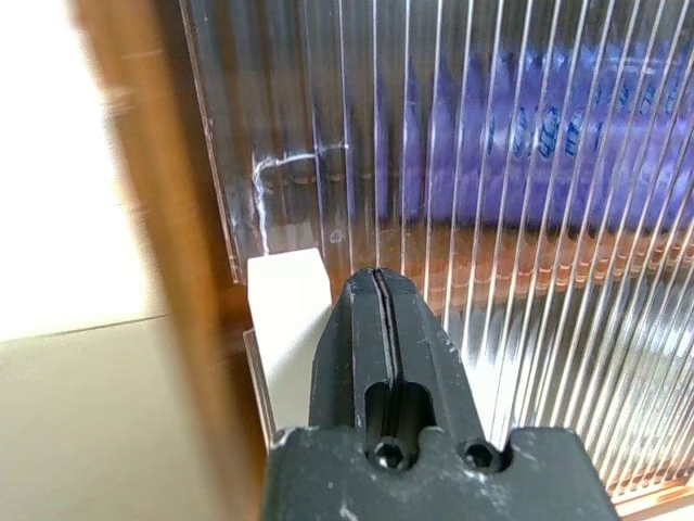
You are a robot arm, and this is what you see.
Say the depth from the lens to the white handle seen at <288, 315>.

About 98 mm from the camera.

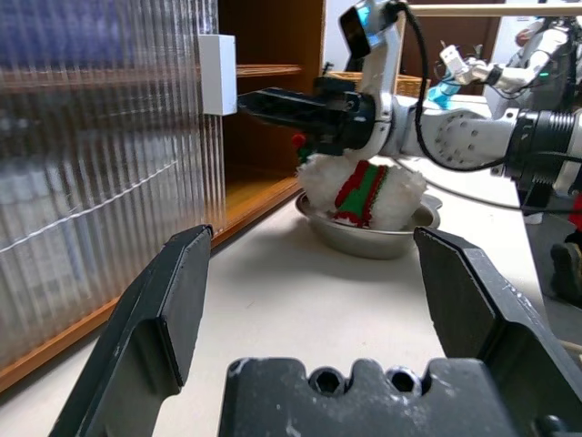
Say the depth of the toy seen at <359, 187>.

About 350 mm from the camera.

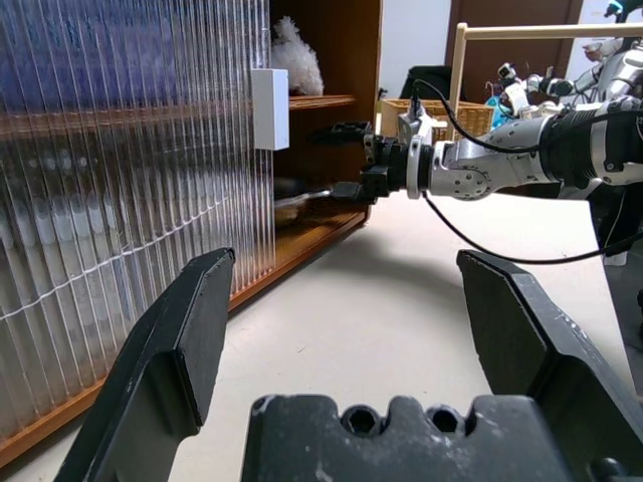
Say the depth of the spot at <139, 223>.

About 236 mm from the camera.

